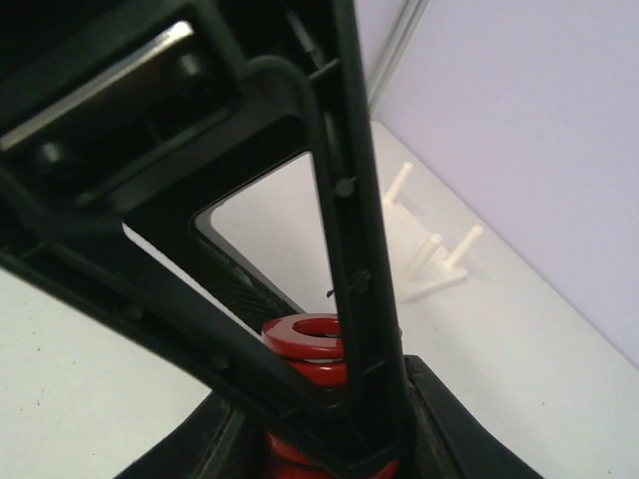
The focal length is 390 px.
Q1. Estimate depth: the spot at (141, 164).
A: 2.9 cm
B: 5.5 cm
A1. B: 5.5 cm

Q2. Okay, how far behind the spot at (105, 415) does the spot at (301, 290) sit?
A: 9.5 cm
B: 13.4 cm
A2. B: 13.4 cm

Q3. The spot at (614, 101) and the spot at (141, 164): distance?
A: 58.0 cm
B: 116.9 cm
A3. A: 58.0 cm

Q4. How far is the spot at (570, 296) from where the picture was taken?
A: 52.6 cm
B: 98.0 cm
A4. A: 52.6 cm

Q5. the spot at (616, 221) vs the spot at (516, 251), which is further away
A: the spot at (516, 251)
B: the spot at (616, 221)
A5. A: the spot at (516, 251)

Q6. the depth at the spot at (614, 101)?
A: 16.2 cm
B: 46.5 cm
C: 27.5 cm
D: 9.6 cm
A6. B: 46.5 cm

